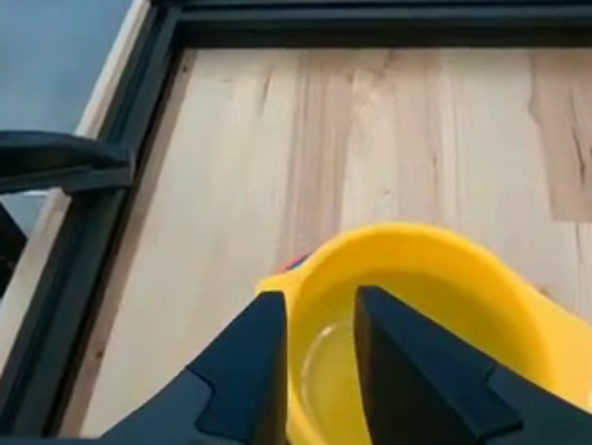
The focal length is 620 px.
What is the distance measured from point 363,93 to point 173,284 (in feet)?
0.470

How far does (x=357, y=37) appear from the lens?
34.1 cm

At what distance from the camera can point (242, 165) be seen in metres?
0.306

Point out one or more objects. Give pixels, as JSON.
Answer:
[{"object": "yellow cup", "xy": [485, 302]}]

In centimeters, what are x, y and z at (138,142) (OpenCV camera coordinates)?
(-7.7, -3.9, 29.8)

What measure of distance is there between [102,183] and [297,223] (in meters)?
0.089

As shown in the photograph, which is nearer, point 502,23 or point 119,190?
point 119,190

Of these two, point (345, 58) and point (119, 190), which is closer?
point (119, 190)

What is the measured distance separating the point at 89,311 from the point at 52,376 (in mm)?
34

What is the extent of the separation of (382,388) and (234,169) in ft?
0.740

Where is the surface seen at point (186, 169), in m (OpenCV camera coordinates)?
(-0.055, -0.026, 0.308)

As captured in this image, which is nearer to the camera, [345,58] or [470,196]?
[470,196]

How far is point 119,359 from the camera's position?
0.249m

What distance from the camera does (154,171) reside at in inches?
12.15

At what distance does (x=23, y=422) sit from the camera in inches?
8.64

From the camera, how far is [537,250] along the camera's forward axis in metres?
0.263

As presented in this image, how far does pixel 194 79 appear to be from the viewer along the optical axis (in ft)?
1.140

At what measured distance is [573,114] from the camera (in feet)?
1.006
